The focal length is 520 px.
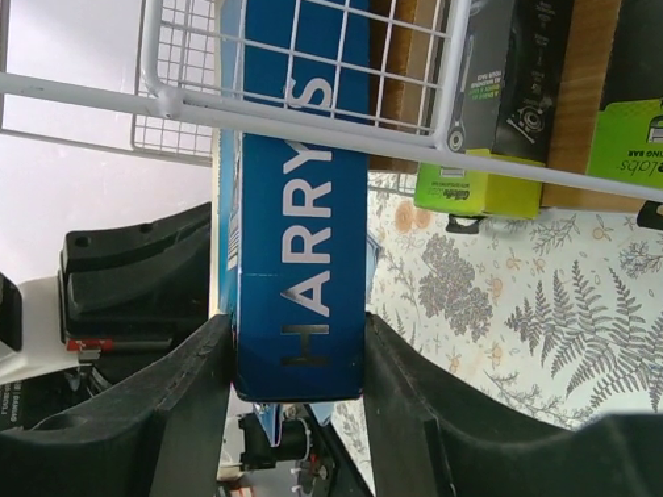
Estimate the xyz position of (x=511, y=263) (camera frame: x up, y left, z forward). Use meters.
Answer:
(-0.013, -0.155, 0.455)

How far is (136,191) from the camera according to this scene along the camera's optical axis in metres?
0.890

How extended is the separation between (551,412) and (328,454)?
0.424 metres

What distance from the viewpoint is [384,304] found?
0.646 metres

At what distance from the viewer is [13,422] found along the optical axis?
10.27 inches

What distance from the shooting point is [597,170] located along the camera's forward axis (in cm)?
30.6

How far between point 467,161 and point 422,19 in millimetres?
40

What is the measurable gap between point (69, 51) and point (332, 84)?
0.815 metres

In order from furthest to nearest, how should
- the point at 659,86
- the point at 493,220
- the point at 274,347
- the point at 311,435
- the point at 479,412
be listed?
the point at 311,435, the point at 493,220, the point at 659,86, the point at 274,347, the point at 479,412

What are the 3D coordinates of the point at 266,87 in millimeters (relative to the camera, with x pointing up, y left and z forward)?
(39, 16, 125)

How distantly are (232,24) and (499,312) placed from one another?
39.5 centimetres

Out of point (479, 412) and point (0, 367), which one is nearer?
point (479, 412)

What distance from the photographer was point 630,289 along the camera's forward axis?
35.4cm

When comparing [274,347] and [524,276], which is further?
[524,276]

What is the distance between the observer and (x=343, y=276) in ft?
0.434

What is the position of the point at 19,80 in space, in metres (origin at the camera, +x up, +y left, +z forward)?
(0.034, 0.063, 0.101)

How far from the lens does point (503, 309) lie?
46.1 cm

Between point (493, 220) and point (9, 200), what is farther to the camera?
point (9, 200)

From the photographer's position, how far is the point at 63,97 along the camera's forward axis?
0.105 meters

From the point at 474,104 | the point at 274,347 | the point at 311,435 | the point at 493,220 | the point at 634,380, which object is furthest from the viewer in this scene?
the point at 311,435

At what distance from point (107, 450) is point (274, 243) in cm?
8.0

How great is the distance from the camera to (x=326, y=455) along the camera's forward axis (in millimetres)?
753

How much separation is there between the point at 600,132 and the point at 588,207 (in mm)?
86
